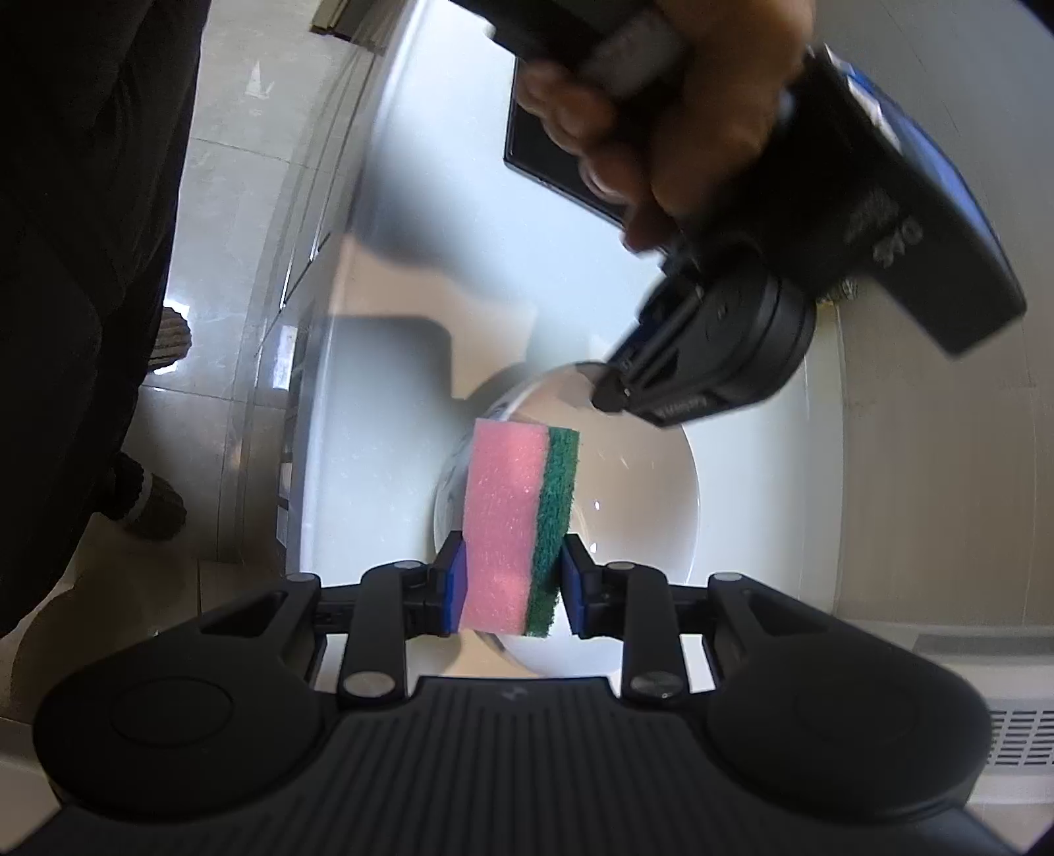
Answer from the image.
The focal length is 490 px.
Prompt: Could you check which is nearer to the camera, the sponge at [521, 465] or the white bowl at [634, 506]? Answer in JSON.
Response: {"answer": "sponge"}

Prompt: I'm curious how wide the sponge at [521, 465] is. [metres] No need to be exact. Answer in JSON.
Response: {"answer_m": 0.03}

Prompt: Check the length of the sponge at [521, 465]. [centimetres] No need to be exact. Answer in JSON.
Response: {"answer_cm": 6}

